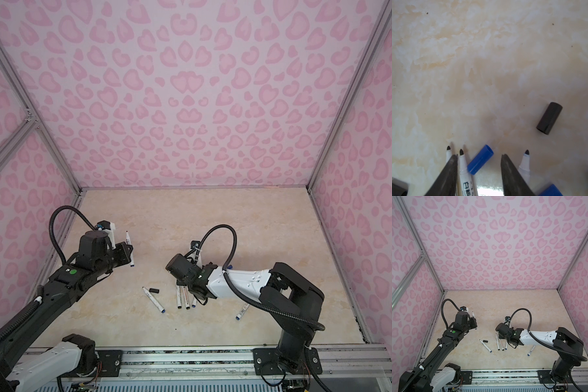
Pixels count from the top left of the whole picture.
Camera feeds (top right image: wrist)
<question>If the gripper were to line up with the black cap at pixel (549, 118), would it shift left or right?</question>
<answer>Right</answer>
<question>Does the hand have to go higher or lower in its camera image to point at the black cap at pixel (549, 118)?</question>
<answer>Up</answer>
